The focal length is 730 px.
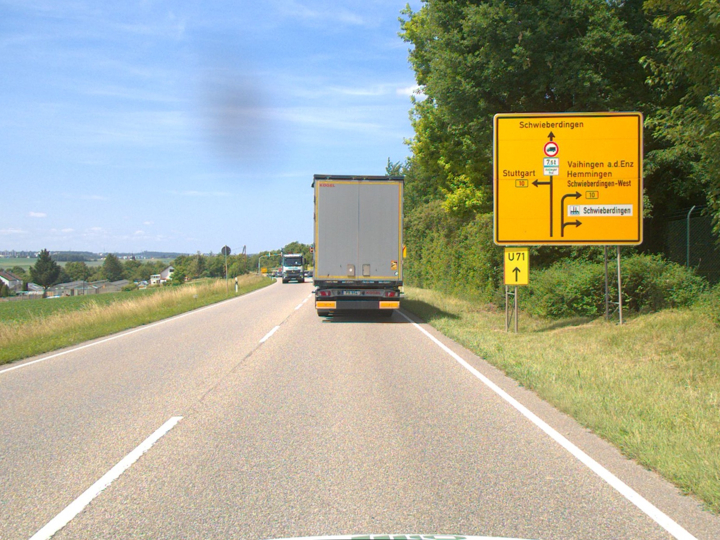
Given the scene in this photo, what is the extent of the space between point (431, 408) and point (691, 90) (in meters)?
9.67

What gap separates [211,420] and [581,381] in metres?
4.72

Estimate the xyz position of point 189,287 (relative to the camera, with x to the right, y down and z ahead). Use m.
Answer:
(-10.23, 0.99, 43.83)

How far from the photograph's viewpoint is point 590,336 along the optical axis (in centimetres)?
1522

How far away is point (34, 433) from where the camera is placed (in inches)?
276

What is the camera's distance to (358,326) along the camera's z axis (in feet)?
63.2

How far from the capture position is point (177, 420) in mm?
7315

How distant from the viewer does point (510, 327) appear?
19273 millimetres

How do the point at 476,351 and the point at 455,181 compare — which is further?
the point at 455,181

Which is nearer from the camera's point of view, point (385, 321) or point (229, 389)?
point (229, 389)

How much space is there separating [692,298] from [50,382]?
13627mm

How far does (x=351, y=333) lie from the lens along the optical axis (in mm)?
17148

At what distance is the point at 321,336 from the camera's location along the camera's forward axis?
1638 centimetres

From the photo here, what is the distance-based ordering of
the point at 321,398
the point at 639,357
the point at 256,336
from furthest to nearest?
1. the point at 256,336
2. the point at 639,357
3. the point at 321,398

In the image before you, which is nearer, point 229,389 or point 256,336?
point 229,389

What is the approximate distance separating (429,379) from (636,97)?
1566 centimetres

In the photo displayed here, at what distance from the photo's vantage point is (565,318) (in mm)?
19311

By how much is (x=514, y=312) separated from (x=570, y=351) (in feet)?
32.1

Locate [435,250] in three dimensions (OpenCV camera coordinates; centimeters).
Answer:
(462, -111, 4415)

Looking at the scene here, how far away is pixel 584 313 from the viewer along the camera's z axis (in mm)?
19366

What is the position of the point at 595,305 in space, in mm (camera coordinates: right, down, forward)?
(6256, 898, 19224)

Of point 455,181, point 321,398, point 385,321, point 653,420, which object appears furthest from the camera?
point 455,181

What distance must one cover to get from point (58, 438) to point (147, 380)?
349 centimetres
